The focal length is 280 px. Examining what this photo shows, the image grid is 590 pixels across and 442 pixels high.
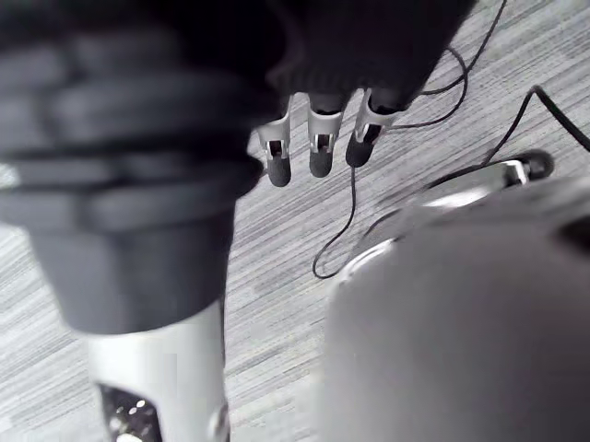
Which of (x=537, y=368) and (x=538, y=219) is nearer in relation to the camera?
(x=537, y=368)

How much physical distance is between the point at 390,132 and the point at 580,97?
1.082ft

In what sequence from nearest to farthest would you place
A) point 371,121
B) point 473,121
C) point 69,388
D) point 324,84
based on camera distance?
point 324,84 < point 371,121 < point 473,121 < point 69,388

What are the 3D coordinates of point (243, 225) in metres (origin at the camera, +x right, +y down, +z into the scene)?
(-0.100, -0.011, 0.623)

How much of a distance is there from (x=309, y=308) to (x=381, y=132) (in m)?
0.473

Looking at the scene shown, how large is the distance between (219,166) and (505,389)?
180mm

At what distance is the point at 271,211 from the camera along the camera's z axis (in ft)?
2.007

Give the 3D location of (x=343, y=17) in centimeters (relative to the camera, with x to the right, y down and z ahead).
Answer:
(1.4, -5.3, 7.0)

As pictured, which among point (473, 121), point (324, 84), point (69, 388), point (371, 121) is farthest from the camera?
point (69, 388)

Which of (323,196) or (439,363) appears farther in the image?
(323,196)

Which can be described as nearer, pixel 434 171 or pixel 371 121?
pixel 371 121

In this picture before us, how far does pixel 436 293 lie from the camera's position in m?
0.199

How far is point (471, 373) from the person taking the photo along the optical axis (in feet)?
0.513

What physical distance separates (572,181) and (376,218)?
33.1cm

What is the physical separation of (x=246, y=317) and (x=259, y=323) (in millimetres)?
32

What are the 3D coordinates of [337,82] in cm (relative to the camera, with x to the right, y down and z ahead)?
(1.1, -3.4, 6.4)

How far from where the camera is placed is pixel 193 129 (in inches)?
1.81

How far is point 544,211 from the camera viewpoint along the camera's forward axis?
0.197 metres

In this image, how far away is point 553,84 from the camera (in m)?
0.503

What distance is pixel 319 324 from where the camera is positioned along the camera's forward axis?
0.558m

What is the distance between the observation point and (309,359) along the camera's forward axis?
55.5cm

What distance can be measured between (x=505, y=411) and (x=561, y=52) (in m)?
0.679

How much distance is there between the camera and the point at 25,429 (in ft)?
2.331
